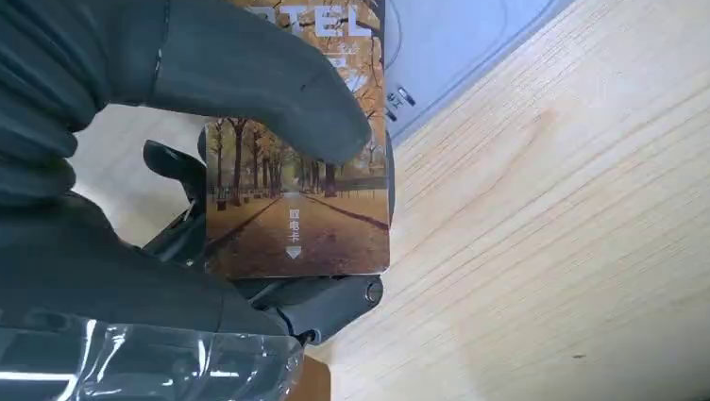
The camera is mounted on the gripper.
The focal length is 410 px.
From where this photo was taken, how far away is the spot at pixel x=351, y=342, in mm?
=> ~249 mm
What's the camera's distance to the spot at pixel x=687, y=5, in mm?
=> ~130 mm
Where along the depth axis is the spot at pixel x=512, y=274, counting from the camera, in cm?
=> ~20.8 cm
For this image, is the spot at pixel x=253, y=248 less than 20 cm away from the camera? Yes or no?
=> yes
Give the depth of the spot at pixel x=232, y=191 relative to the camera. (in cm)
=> ~12.0 cm
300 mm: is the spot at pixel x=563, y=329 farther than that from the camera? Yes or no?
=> no
